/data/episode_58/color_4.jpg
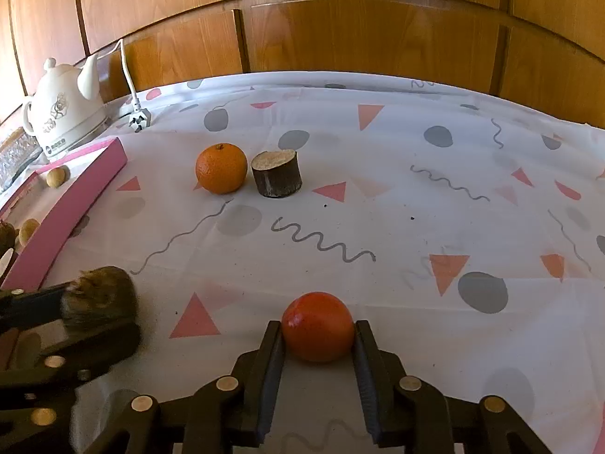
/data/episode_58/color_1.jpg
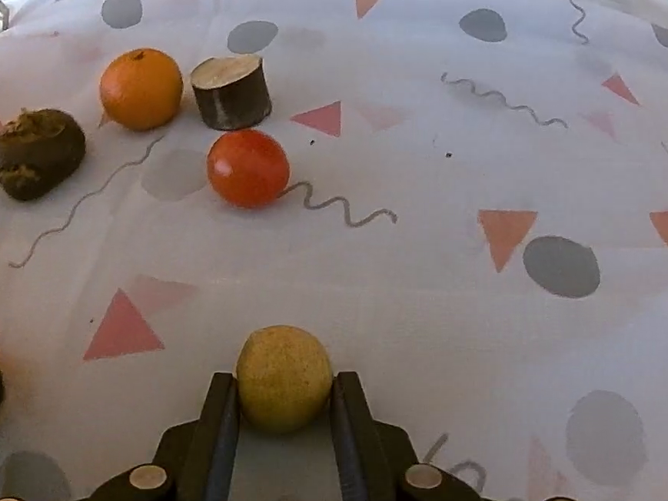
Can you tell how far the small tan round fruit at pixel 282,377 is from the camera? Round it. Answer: Approximately 4 inches
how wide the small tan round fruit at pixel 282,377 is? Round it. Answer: Approximately 1 inch
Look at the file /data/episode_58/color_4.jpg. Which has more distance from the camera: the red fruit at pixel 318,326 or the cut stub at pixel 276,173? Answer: The cut stub
